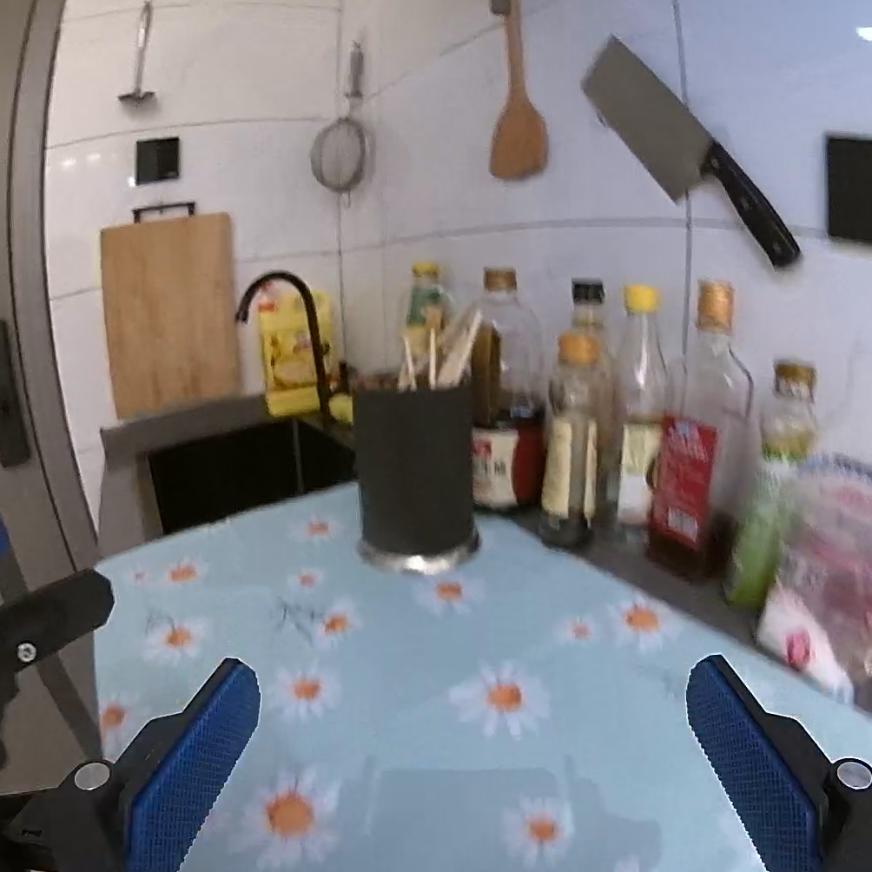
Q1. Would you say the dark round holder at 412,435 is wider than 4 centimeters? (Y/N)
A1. Y

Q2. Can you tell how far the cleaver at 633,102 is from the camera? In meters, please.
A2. around 0.38 meters

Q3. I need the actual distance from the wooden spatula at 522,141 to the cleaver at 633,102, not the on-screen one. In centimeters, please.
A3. around 17 centimeters

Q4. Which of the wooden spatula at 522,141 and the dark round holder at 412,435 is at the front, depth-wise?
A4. the dark round holder

